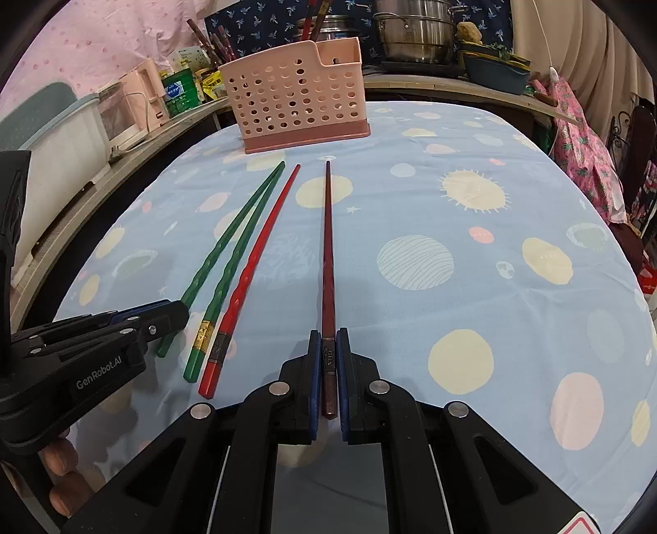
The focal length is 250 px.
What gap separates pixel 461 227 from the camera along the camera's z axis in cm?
16.8

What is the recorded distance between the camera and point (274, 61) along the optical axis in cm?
22.5

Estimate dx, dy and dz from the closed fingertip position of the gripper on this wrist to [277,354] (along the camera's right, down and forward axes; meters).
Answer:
(-0.029, 0.006, 0.002)

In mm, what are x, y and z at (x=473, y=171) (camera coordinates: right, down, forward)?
(146, -106, 215)

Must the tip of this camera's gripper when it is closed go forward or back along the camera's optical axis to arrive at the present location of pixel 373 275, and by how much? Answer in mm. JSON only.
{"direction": "forward", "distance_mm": 25}

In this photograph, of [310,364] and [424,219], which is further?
[424,219]

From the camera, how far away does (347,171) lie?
0.791 feet

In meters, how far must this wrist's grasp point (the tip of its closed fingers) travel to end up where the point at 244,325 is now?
0.056

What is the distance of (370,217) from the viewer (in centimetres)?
19.0

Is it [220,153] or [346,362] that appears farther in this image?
[220,153]

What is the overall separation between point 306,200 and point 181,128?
46.3 cm

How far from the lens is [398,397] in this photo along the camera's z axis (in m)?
0.073

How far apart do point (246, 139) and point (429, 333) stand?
1.154 ft

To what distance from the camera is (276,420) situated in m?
0.068

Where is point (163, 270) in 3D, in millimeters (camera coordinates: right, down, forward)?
(-151, -5, 195)

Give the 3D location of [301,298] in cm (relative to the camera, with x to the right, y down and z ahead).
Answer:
(-1.7, 1.4, 15.2)

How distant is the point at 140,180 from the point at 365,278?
1.695ft

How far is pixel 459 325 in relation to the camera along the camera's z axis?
123mm

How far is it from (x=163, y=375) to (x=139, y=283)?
11.2cm

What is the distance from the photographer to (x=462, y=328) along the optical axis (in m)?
0.121

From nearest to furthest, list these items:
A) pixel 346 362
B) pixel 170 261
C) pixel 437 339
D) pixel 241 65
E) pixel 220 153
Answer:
pixel 346 362, pixel 437 339, pixel 170 261, pixel 241 65, pixel 220 153

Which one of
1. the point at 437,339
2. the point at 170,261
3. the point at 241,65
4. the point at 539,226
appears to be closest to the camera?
the point at 437,339

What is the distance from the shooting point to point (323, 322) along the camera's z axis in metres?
0.136

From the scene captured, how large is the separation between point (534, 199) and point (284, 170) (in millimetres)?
267

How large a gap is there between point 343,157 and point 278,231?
0.129 metres

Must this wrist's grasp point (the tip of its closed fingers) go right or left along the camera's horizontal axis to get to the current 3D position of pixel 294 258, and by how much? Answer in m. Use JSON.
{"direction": "left", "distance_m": 0.026}

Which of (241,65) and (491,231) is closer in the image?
(491,231)
